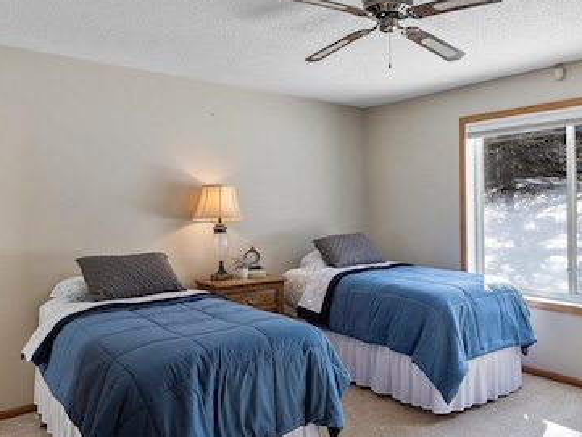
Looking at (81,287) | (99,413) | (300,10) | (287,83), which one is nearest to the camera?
(99,413)

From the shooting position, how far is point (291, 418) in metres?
2.44

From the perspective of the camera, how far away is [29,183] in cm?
383

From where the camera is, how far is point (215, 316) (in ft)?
9.62

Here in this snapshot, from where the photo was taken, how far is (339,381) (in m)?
2.66

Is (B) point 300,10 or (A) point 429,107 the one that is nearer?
(B) point 300,10

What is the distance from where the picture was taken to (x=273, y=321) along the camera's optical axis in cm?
272

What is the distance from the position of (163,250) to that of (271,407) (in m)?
2.26

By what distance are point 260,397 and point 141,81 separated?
2.86m

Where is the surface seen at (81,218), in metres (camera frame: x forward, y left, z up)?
(4.02, 1.51, 0.00)

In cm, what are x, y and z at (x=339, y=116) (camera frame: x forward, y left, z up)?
(550, -54, 109)

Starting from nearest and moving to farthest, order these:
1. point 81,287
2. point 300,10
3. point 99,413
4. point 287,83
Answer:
point 99,413 < point 300,10 < point 81,287 < point 287,83

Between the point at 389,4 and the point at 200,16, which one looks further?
the point at 200,16

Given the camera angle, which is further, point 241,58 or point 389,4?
point 241,58

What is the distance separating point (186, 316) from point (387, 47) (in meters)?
2.17

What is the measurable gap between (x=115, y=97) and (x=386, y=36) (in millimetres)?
2155

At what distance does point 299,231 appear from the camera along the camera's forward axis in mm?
5180

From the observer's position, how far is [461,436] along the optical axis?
9.84 feet

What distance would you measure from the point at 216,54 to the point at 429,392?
2771 mm

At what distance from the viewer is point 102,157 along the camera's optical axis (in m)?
4.10

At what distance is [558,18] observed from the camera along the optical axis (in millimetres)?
2840

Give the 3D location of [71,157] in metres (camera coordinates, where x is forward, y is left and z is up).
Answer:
(3.98, 1.57, 0.45)

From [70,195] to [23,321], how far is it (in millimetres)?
919
